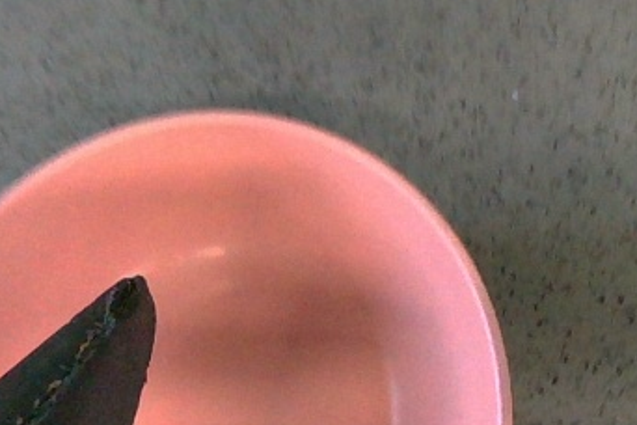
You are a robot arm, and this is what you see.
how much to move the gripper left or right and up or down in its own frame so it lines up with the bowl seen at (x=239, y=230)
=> left by 44 millimeters; down by 56 millimeters
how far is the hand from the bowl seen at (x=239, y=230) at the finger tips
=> 111 millimeters
